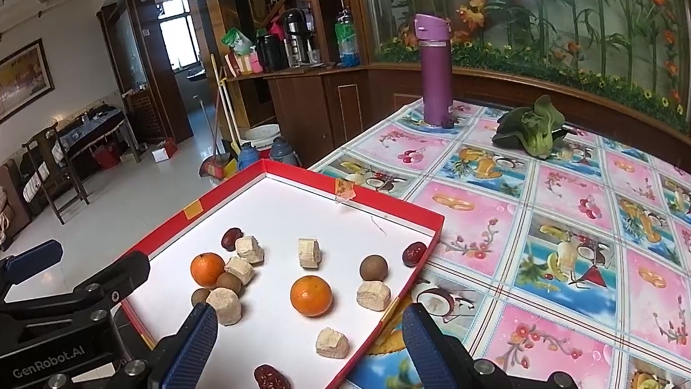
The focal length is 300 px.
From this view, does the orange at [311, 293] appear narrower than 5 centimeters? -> Yes
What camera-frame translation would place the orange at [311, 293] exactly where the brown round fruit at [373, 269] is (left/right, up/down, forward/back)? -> 5.2 centimeters to the right, 1.4 centimeters up, 2.3 centimeters forward
